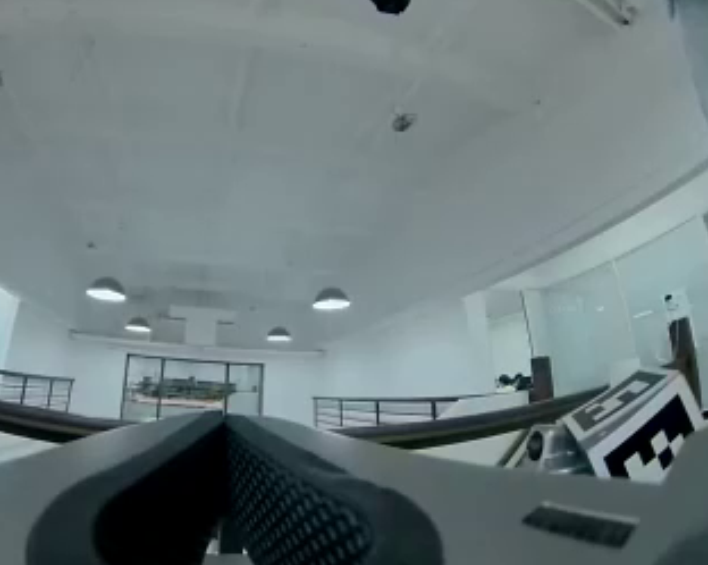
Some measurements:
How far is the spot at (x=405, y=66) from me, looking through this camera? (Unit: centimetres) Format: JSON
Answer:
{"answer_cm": 272.8}
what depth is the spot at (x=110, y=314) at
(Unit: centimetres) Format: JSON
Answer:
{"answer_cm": 568.1}
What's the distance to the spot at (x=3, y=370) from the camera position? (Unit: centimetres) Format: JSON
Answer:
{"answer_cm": 311.5}
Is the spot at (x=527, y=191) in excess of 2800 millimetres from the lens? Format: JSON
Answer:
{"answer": true}
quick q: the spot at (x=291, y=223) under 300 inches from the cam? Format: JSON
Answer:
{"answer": true}
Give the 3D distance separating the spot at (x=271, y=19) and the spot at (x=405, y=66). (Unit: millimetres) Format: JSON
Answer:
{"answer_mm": 1216}
